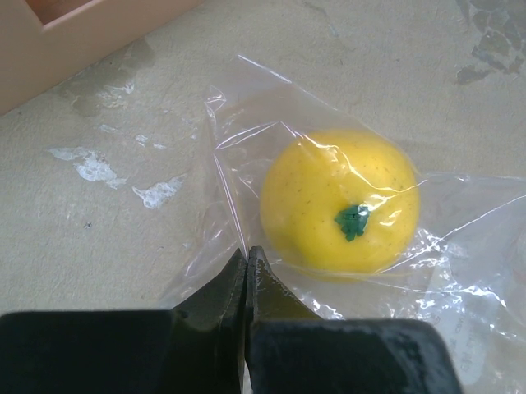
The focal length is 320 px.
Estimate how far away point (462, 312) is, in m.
0.228
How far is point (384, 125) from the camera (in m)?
0.224
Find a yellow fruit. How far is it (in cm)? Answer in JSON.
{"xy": [340, 197], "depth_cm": 13.5}
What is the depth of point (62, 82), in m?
0.176
